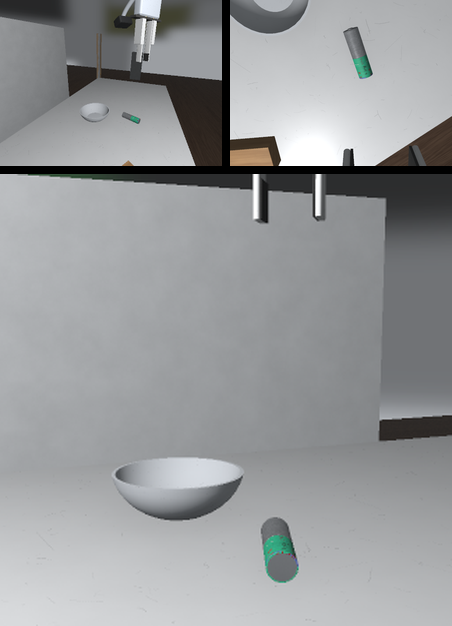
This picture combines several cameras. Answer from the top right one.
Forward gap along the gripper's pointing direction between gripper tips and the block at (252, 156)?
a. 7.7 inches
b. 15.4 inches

a

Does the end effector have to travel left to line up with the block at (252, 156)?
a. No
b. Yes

b

